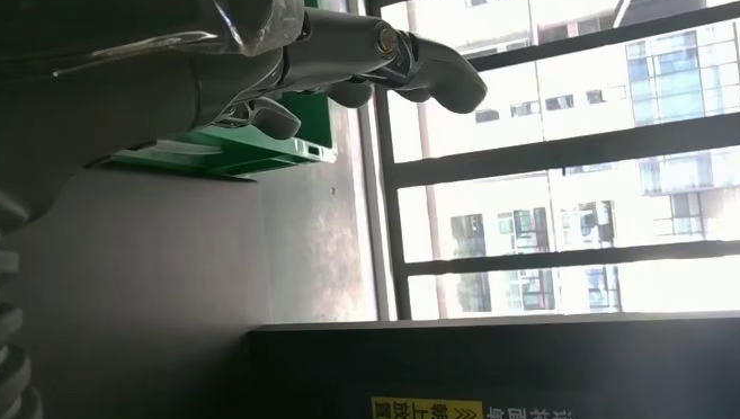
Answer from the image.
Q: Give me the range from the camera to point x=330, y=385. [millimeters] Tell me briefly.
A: Point x=330, y=385 is at a depth of 418 millimeters.
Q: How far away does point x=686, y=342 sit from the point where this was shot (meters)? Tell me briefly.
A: In camera coordinates, point x=686, y=342 has a depth of 0.317 meters.
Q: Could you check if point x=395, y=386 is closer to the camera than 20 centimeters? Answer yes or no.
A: No.
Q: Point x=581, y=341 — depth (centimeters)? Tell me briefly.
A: From the viewpoint of this photo, point x=581, y=341 is 34.3 centimeters away.
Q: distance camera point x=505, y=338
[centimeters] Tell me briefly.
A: From the lens, point x=505, y=338 is about 36.4 centimeters away.
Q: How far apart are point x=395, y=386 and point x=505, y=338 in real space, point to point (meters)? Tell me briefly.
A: From point x=395, y=386 to point x=505, y=338 it is 0.098 meters.
